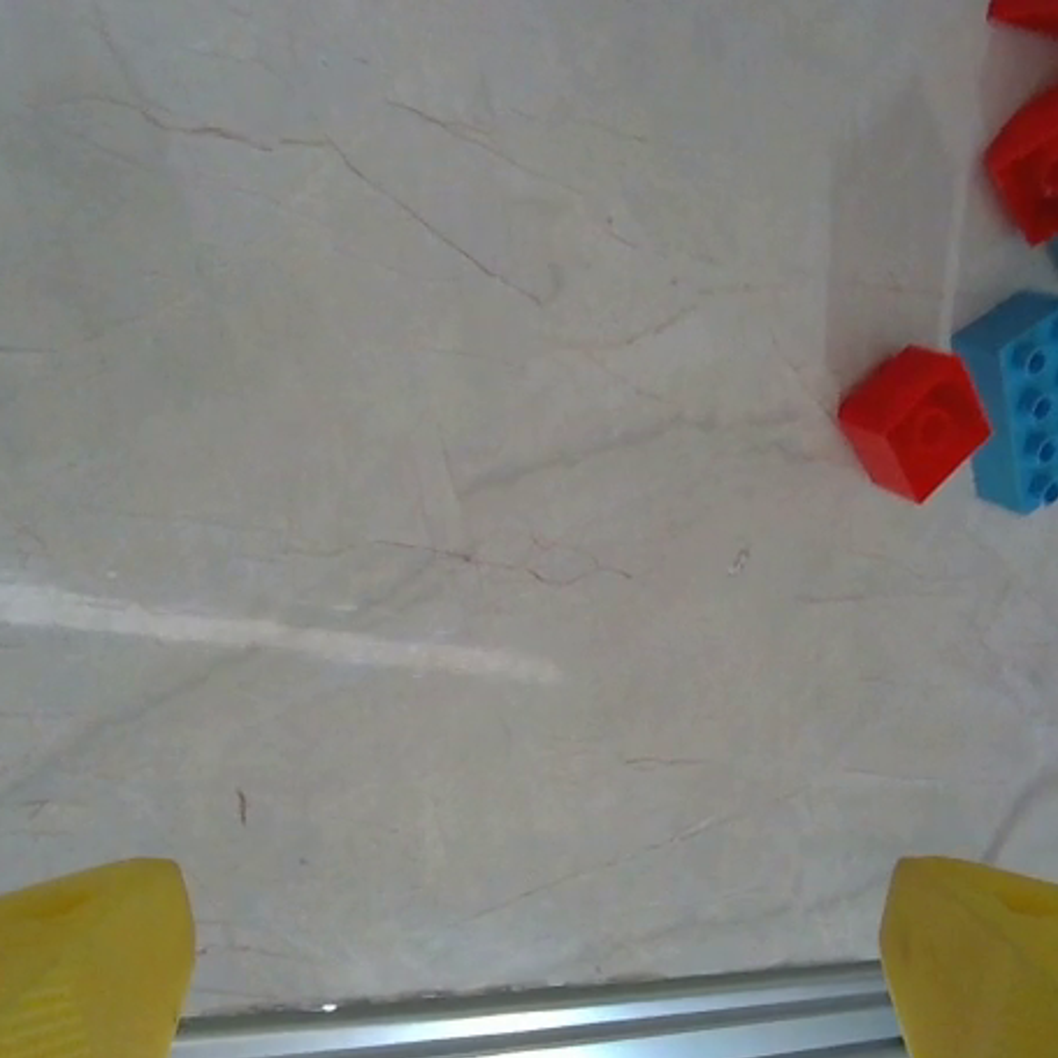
1. Is it left or right that the blue lego located at <1033, 400> needs to move in order to be horizontally centred in the image?
left
2. Assuming the camera doesn't move, which way should the red lego located at <910, 421> be pushed sideways so it sits in the horizontal centre of the image?
left
3. Is the width of the red lego located at <910, 421> too great for fingers that open to 5 centimetres? True or false?
False.
